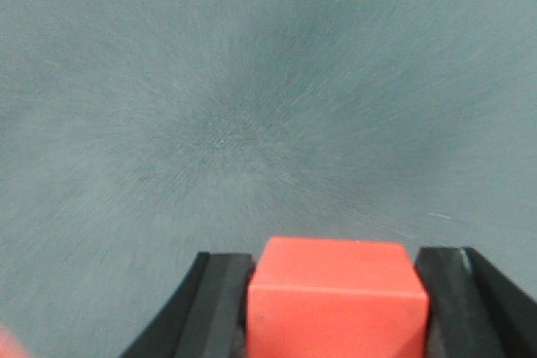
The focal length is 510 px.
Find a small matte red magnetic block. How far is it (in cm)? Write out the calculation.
Position in the image: (336, 308)
Endpoints: (247, 323), (425, 325)
Size in the image = sqrt((425 - 247)^2 + (325 - 323)^2) = 178 px
True size ≈ 3.4 cm
Depth = focal length * true size / size in the image = 510 * 3.4 / 178 = 9.7 cm
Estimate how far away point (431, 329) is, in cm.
9.5
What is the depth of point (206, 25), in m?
0.282
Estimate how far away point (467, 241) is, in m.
0.258
